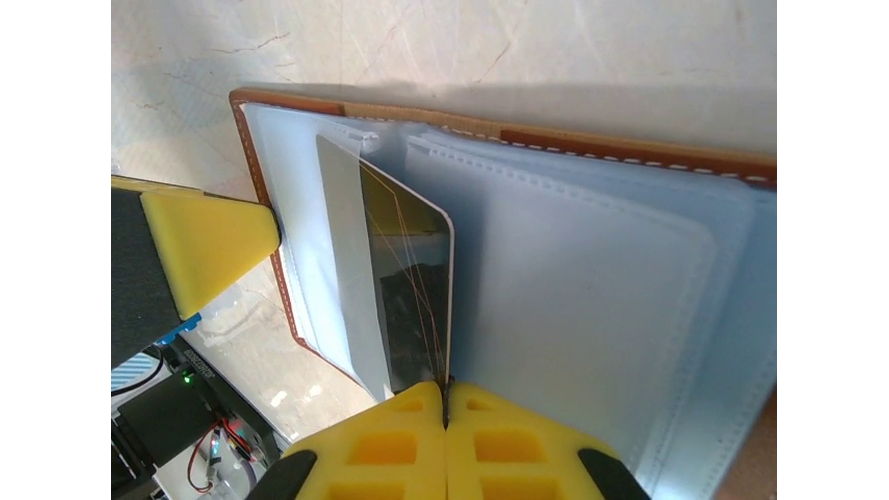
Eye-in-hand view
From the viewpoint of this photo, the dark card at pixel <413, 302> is 4 inches away.
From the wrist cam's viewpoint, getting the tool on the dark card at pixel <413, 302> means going up.
